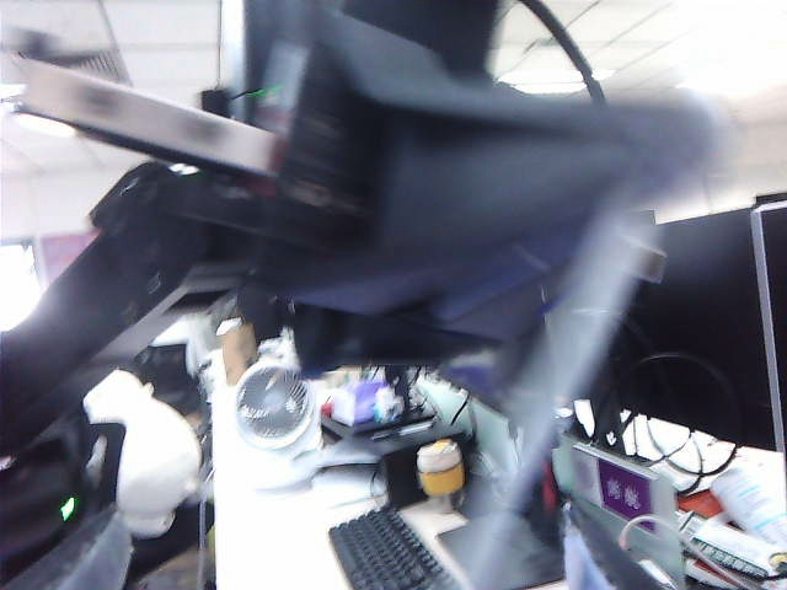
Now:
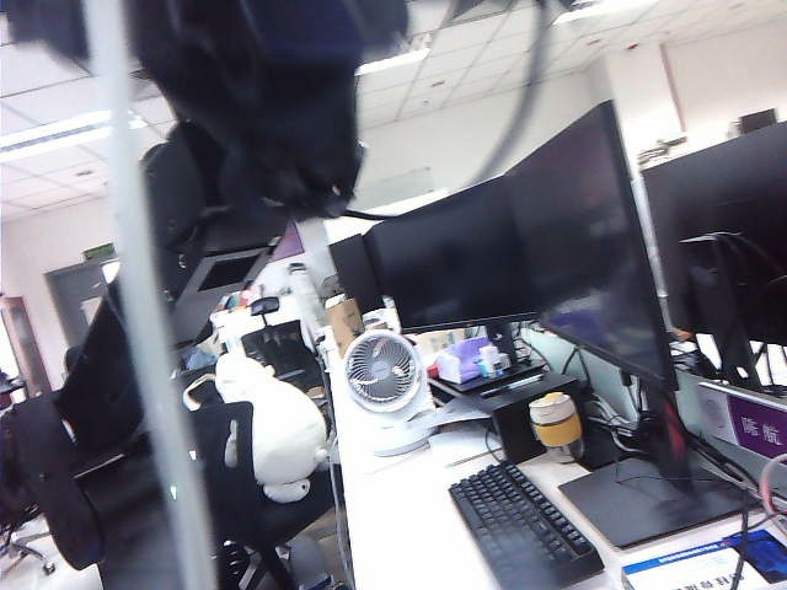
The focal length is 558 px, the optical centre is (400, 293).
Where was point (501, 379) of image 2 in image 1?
[392, 424]
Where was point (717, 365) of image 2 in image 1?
[590, 430]
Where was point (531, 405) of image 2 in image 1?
[420, 452]
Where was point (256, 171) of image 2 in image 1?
moved
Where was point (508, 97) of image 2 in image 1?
hidden
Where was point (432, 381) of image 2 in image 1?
[323, 421]
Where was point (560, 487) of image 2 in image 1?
[437, 536]
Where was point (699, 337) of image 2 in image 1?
[576, 403]
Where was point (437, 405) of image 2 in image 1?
[325, 445]
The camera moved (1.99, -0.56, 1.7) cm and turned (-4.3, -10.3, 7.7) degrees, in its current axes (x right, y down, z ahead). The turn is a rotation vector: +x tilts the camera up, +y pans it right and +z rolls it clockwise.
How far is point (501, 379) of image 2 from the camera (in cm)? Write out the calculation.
Same point in image 1: (392, 424)
Lens distortion: small
Corrected for the turn = (392, 424) rotated by (4.3, 10.3, -7.7) degrees = (507, 375)
Disparity in x = 507 - 501 = 6 px, too small to triangulate
Estimated depth: about 130.2 cm
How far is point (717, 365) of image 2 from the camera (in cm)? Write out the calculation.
Same point in image 1: (590, 430)
Lens distortion: small
Corrected for the turn = (590, 430) rotated by (4.3, 10.3, -7.7) degrees = (722, 361)
Disparity in x = 722 - 717 = 5 px, too small to triangulate
Estimated depth: about 88.1 cm
